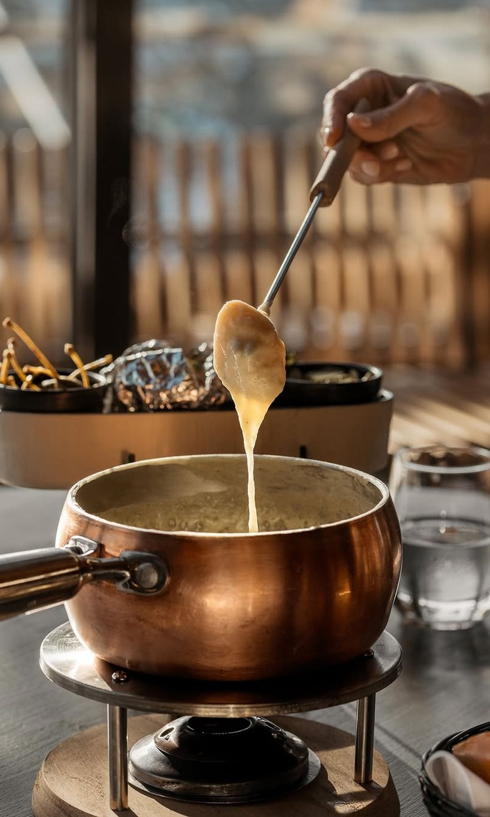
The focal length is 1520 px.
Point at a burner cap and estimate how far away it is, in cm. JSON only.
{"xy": [220, 760], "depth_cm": 91.6}
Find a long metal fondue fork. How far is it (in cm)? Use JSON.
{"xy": [319, 197], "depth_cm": 112.0}
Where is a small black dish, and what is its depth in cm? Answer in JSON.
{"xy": [328, 391], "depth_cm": 122.3}
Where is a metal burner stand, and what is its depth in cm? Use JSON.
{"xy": [219, 697], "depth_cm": 84.1}
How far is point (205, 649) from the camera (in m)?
0.841
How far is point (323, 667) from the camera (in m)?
0.863
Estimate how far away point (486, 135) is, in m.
1.438
